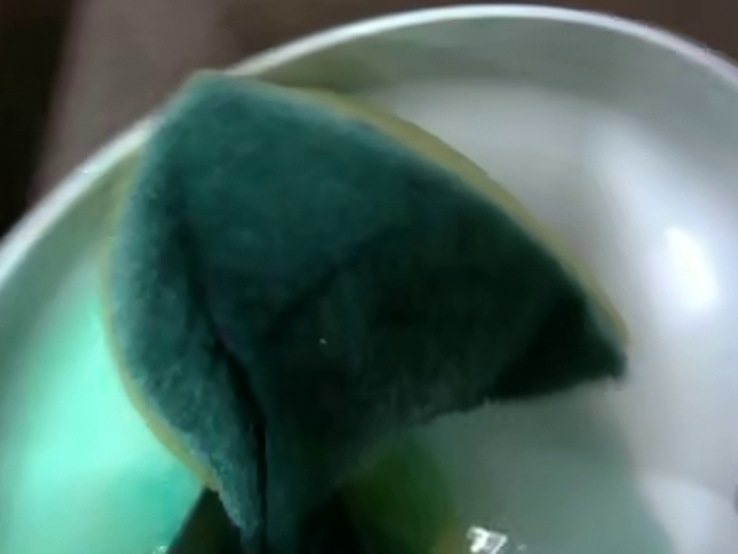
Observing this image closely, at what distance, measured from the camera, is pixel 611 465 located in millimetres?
143

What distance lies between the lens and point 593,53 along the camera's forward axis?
4.54 inches

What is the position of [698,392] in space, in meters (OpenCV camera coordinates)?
(0.070, 0.025, 0.148)

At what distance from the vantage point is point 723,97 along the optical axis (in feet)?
0.415

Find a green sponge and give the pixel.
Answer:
(330, 295)

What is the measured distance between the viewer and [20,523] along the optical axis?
0.325 feet

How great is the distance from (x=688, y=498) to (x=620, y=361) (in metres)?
0.041

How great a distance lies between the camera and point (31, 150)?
8.9 centimetres

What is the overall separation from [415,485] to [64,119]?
91 millimetres

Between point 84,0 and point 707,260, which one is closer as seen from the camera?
point 84,0

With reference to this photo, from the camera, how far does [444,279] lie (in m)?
0.112

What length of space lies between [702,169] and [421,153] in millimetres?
61

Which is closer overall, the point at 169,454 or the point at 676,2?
the point at 169,454

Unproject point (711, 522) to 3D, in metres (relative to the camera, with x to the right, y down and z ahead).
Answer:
(0.077, 0.056, 0.156)

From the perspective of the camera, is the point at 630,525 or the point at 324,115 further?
the point at 630,525

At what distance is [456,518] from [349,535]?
0.214 ft

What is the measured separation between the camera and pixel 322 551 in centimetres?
6.7

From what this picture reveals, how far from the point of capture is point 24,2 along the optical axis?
0.085 m
